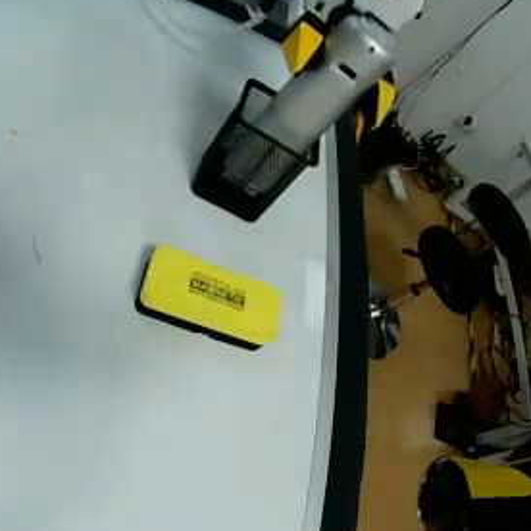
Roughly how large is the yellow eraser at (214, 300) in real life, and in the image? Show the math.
Physical span: about 10.9 cm
Edges: (145, 277), (278, 321)
Span in pixels = sqrt((278 - 145)^2 + (321 - 277)^2) = 140 px
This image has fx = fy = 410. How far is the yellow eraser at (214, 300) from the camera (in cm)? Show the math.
Depth = focal length * physical span / span in pixels = 410 * 10.9 / 140 = 31.9 cm
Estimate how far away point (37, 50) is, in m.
0.377
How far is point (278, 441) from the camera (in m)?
0.303
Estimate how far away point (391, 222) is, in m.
1.910
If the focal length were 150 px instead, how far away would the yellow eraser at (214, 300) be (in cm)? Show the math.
Depth = focal length * physical span / span in pixels = 150 * 10.9 / 140 = 11.7 cm
